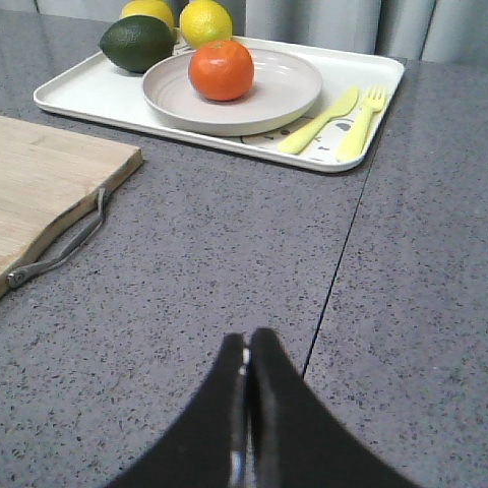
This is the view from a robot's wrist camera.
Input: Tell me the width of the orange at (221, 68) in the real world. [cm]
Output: Just about 7.0 cm.
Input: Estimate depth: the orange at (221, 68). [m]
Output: It's about 0.524 m away.
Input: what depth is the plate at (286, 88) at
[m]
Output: The camera is 0.586 m from the plate at (286, 88).
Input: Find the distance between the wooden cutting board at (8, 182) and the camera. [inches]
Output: It's roughly 16.9 in from the lens.
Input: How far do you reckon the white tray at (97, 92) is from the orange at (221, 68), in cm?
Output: I'd say 16.5 cm.
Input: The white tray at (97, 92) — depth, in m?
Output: Depth: 0.593 m.
